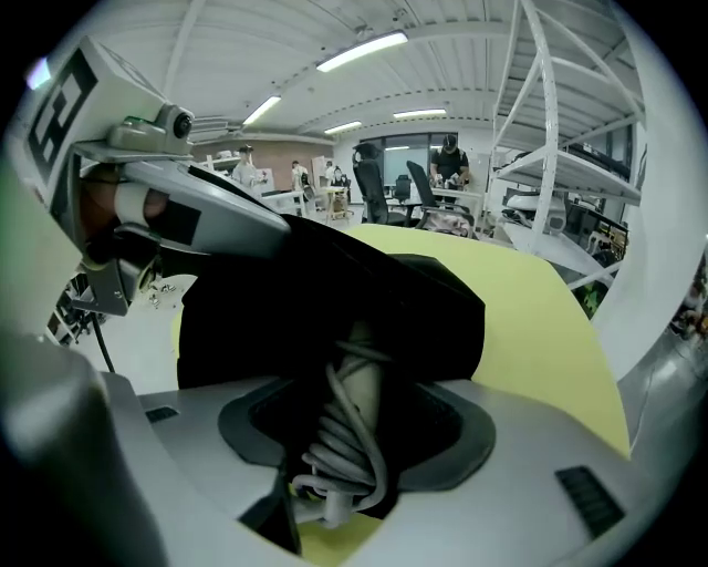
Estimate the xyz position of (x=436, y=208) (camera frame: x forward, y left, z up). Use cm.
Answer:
(100.1, -54.4, 50.9)

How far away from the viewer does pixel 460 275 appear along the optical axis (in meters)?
0.281

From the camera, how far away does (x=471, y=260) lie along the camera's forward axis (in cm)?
32.2

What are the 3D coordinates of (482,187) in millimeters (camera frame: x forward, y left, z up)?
(3581, -3529, 2686)

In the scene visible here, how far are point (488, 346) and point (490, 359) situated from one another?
0.019 m

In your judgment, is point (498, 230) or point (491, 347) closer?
point (491, 347)

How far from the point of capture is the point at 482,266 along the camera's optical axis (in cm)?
30.0

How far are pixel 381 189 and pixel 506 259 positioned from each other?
4.116 ft

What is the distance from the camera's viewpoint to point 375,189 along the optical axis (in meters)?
1.347

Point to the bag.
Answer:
(331, 289)

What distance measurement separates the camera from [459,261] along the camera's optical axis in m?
0.321

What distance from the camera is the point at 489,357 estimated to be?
5.72 inches

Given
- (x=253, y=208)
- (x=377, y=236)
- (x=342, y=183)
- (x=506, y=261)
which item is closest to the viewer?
(x=253, y=208)

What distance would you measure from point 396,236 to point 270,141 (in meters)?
5.564

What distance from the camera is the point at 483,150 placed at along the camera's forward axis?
309.3 cm

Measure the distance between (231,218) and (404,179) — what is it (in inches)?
232.95

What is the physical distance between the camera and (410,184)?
15.546 ft
